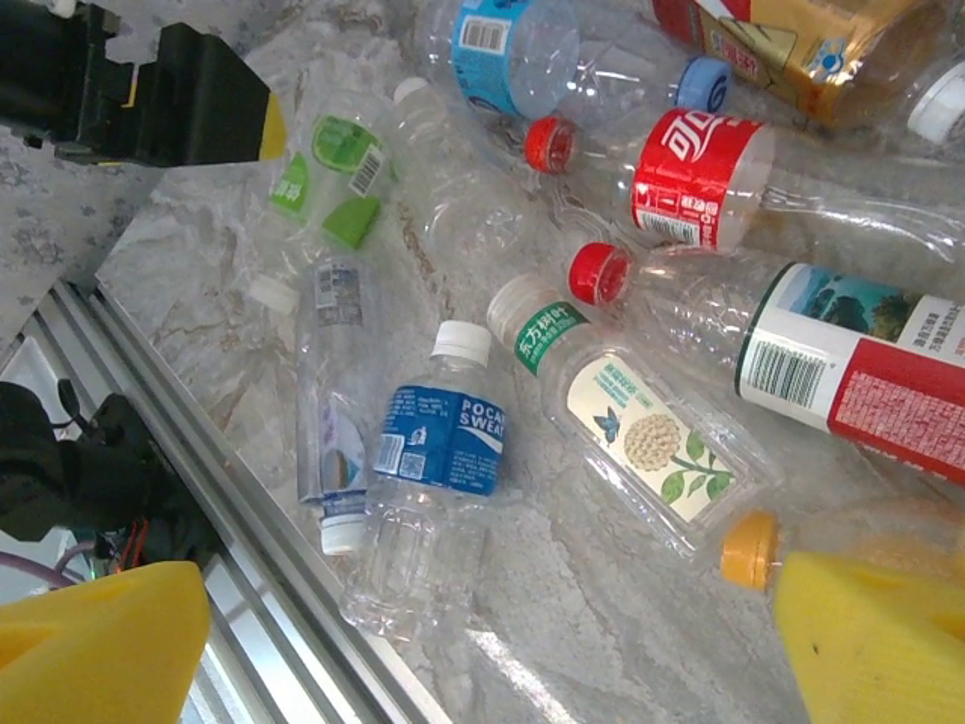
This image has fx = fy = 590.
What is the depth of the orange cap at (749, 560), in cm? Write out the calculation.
True size: about 2.9 cm
Endpoints: (749, 513), (749, 587)
Size in pixels = 587 - 513 = 74 px
Distance = focal length * true size / size in pixels = 590 * 2.9 / 74 = 23.1 cm
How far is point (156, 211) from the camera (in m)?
0.577
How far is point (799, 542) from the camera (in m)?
0.230
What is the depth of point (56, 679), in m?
0.063
